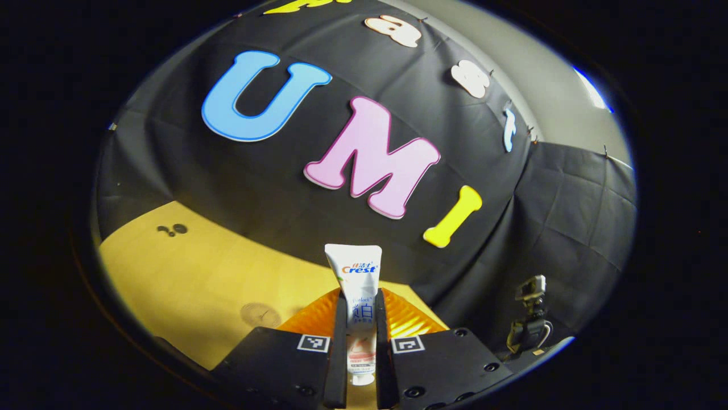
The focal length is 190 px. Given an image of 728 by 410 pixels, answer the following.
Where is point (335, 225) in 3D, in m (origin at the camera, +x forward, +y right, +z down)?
(0.580, -0.091, 0.060)

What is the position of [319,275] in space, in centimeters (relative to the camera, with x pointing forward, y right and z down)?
(59.6, -16.0, 27.1)

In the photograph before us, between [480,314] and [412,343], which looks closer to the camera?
[412,343]

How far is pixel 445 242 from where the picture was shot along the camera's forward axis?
0.74m

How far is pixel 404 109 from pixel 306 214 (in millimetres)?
476

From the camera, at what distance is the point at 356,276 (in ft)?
0.37

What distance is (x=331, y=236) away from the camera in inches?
23.52

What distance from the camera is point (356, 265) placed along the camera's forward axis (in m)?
0.11

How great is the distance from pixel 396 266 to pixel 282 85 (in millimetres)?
847

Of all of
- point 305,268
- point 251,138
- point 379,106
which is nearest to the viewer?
point 251,138

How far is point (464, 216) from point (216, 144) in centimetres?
95.0

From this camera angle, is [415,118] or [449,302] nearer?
[415,118]

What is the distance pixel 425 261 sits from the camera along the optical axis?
0.77m

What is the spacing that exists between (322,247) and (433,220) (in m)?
0.43

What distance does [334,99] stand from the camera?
1.337ft

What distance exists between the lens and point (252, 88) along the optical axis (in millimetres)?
317

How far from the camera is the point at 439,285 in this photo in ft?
2.90
